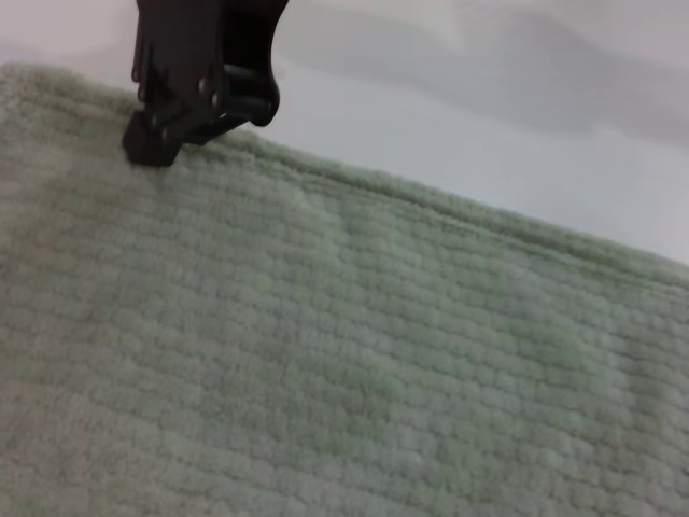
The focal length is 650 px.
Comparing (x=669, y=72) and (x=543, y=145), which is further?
(x=669, y=72)

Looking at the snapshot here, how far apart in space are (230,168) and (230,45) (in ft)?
0.267

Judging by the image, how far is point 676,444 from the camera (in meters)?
0.256

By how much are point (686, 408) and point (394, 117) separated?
0.642ft

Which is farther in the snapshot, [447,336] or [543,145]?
[543,145]

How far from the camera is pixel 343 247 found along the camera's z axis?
284 mm

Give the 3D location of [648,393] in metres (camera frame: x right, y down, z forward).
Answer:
(0.126, 0.054, 0.268)

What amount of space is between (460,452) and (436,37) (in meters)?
0.269

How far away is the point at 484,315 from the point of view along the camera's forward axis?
0.275 m

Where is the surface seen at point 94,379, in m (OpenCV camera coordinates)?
(-0.084, 0.041, 0.227)

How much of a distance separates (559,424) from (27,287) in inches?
8.09

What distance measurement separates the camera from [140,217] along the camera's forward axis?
272mm

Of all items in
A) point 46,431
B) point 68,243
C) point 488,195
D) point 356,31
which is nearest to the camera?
point 46,431

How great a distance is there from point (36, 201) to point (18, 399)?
0.282 ft

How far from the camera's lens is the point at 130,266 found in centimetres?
25.7

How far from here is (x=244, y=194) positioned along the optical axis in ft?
0.954

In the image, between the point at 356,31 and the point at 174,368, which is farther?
the point at 356,31

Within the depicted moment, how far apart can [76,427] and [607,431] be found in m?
0.192

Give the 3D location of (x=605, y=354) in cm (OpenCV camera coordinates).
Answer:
(11.2, 3.9, 27.5)

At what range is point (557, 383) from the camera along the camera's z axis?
0.262 metres

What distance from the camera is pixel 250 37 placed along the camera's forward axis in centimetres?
22.8

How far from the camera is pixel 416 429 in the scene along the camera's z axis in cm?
23.9

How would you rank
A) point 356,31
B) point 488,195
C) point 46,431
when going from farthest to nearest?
point 356,31 → point 488,195 → point 46,431
